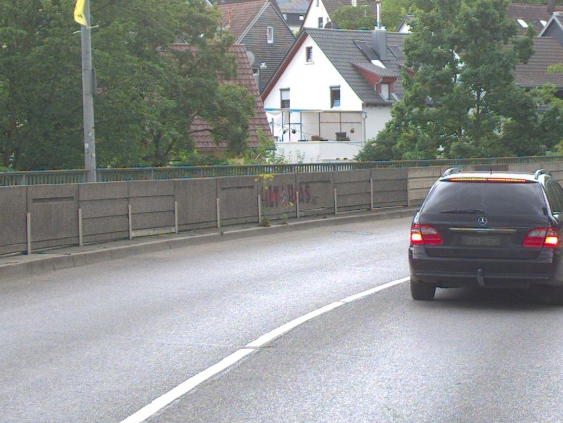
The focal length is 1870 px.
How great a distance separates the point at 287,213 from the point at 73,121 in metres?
8.31

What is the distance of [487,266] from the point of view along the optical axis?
770 inches

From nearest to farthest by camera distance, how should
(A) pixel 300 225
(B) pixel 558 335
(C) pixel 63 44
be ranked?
(B) pixel 558 335
(A) pixel 300 225
(C) pixel 63 44

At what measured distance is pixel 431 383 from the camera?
13.5m

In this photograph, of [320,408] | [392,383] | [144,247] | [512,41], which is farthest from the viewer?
[512,41]

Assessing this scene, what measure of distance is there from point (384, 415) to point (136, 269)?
13077mm

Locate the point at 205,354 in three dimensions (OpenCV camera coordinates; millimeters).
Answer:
(-614, 1142, 15163)

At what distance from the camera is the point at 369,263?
27.1m

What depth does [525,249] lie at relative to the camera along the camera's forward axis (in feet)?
63.9

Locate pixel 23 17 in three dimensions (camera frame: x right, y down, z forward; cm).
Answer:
(-526, -392, 3848)

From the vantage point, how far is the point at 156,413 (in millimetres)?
11616

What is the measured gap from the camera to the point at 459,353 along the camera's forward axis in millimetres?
15571

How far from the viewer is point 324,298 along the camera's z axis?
20.9 meters

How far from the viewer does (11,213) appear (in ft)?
77.5

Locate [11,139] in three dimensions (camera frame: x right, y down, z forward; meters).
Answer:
(-6.00, -1.58, 41.99)

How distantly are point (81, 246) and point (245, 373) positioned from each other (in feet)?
42.0

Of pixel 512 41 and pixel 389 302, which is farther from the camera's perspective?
pixel 512 41

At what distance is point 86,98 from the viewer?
3905cm

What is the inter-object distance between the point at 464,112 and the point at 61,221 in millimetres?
38537

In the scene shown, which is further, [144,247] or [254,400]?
[144,247]

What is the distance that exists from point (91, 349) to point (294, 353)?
164cm

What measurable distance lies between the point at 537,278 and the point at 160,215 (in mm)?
10928

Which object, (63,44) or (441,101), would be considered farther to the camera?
(441,101)
